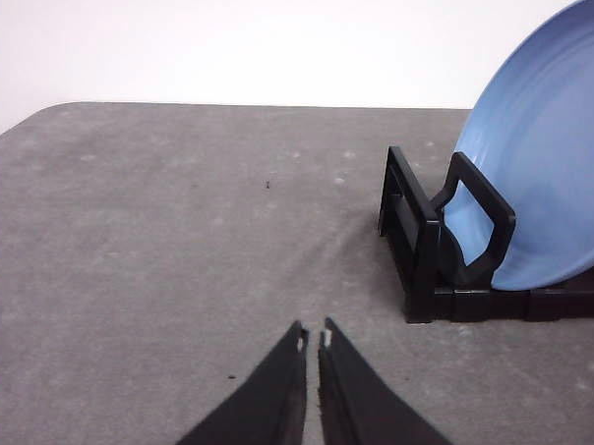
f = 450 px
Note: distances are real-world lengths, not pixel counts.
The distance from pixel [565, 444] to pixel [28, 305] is 0.336m.
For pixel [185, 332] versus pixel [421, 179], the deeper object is pixel [421, 179].
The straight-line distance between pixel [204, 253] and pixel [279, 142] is 0.256m.
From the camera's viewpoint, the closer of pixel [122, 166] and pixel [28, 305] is pixel [28, 305].
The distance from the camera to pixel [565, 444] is 0.221m.
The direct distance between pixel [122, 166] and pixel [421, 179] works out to 0.334m.
